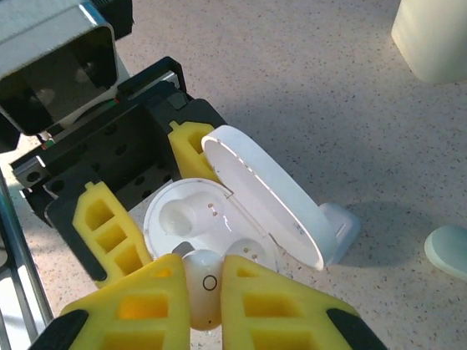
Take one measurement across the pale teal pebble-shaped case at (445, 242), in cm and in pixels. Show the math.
Physical size: about 4.0 cm
Edges: (445, 225), (445, 271)
Size in the image = 271 - 225 = 46 px
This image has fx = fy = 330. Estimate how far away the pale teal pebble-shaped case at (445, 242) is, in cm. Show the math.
Distance = focal length * physical size / size in the image = 330 * 4.0 / 46 = 28.7 cm
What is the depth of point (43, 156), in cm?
14.3
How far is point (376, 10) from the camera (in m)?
0.49
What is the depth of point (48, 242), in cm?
38.7
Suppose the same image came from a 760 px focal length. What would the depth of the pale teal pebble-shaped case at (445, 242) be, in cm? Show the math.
Distance = focal length * physical size / size in the image = 760 * 4.0 / 46 = 66.1 cm
